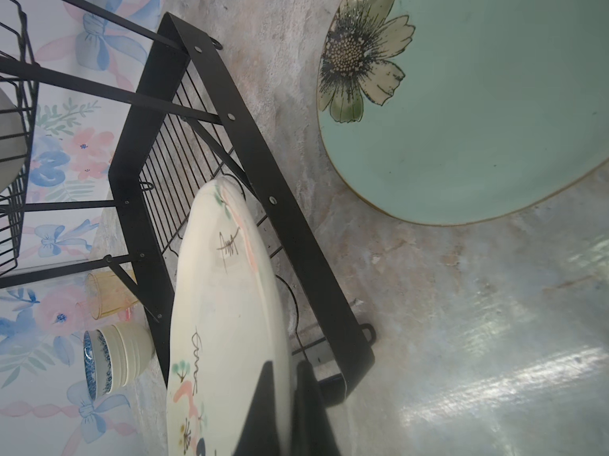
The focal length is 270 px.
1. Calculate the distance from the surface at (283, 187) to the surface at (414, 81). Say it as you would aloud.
Thirteen centimetres
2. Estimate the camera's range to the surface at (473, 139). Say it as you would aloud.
Nineteen centimetres
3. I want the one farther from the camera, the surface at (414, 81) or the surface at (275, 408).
The surface at (414, 81)
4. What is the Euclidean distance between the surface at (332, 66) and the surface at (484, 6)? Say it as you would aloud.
Eleven centimetres
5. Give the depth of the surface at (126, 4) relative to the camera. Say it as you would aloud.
Forty-two centimetres
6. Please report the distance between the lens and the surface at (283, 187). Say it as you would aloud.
Twenty-five centimetres
